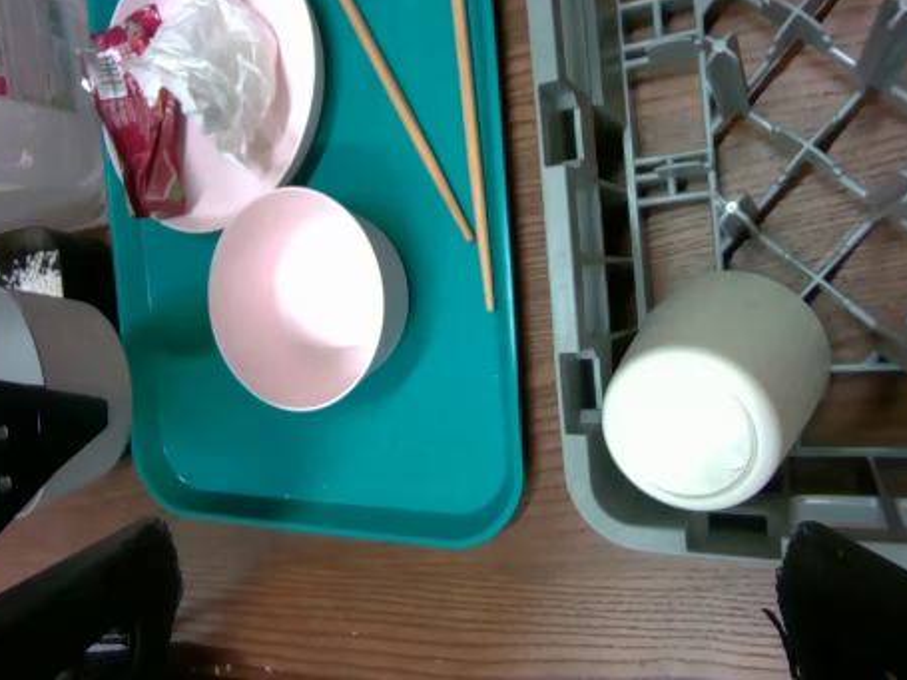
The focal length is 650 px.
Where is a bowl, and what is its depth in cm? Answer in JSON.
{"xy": [307, 280], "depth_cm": 38.7}
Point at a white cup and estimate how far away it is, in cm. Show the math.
Position in the image: (718, 381)
Opposite edges: (633, 343), (797, 436)
Size in the image = √((797 - 633)² + (436 - 343)²) = 189 px
True size ≈ 5.7 cm
Depth = focal length × true size / size in the image = 650 × 5.7 / 189 = 19.6 cm
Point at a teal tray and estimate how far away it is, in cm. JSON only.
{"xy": [391, 467], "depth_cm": 38.4}
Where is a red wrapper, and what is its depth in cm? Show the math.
Position in the image: (144, 128)
Opposite edges: (120, 26), (164, 217)
Size in the image = √((164 - 120)² + (217 - 26)²) = 196 px
True size ≈ 12.9 cm
Depth = focal length × true size / size in the image = 650 × 12.9 / 196 = 42.8 cm
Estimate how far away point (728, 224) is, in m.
0.25
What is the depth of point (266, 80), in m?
0.38
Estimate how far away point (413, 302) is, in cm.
36.9
